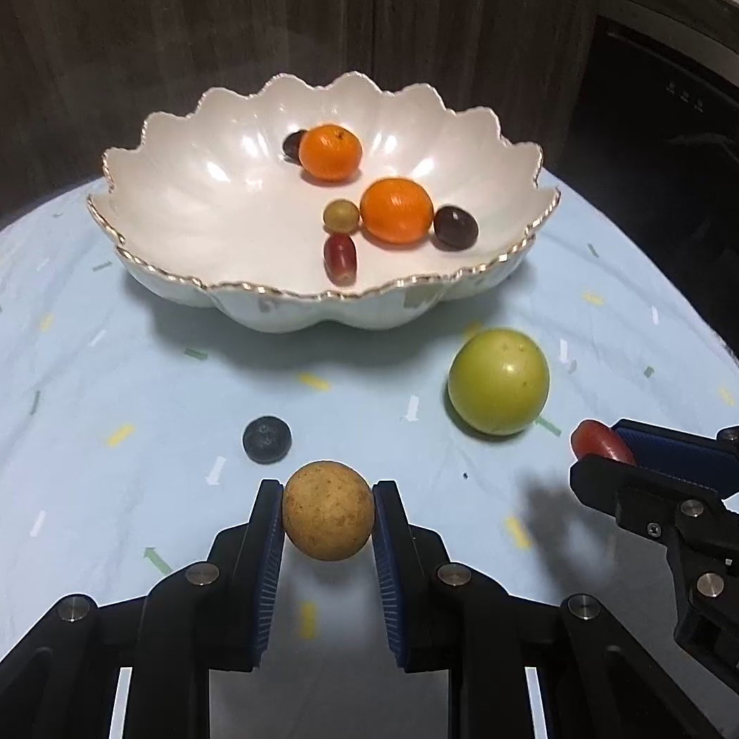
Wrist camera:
Q: For my lab report, what is the width of the blueberry at (267, 438) in centimetres? Say it as you would aloud.
A: Two centimetres
Q: Say which is more distant from the camera: the blueberry at (267, 438) or the white scalloped bowl at (205, 212).
A: The white scalloped bowl
